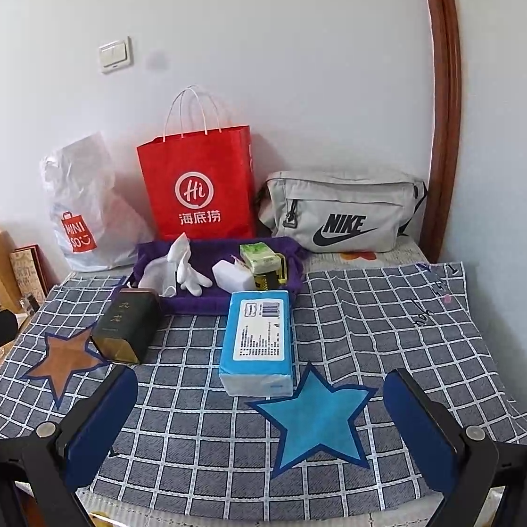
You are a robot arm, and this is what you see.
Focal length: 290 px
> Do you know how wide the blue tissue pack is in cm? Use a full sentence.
The true width of the blue tissue pack is 8.9 centimetres.
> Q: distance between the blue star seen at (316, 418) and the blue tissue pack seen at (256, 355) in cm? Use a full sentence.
Taking depth into account, the blue star seen at (316, 418) and the blue tissue pack seen at (256, 355) are 11.2 centimetres apart.
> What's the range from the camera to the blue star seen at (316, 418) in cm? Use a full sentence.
Along the camera's viewing axis, the blue star seen at (316, 418) is 33.2 centimetres out.
